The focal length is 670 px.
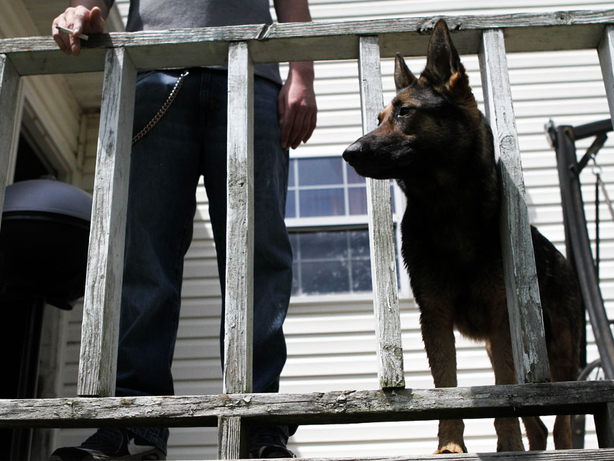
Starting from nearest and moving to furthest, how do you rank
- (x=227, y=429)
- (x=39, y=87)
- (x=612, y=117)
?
(x=227, y=429) → (x=612, y=117) → (x=39, y=87)

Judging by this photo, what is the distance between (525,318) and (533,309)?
31mm

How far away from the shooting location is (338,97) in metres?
6.29

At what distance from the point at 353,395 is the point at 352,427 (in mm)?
3770

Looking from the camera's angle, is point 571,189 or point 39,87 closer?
point 571,189

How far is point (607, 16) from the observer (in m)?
1.84

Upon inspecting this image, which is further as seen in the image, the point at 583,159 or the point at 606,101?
the point at 606,101

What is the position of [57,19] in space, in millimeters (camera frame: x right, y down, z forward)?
(-712, -601, 1898)

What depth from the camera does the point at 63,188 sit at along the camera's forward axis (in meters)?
3.23

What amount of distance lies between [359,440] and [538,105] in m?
3.40

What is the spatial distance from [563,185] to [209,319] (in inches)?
119

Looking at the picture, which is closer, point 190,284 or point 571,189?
point 571,189

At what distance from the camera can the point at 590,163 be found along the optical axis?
585cm

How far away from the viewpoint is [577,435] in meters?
3.85

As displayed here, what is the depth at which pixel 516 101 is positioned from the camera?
6165 mm

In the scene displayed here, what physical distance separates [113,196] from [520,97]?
522cm

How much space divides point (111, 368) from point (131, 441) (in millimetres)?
472

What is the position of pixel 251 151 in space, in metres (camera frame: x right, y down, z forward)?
(-0.15, -0.21, 1.80)

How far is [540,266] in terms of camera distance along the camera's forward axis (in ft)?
9.08

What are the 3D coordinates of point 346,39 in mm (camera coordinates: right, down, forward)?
(110, -537, 1883)

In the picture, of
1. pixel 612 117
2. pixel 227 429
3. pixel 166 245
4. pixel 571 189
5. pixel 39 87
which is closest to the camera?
pixel 227 429

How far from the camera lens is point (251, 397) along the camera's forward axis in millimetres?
1502

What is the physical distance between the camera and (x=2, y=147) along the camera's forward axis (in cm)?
182
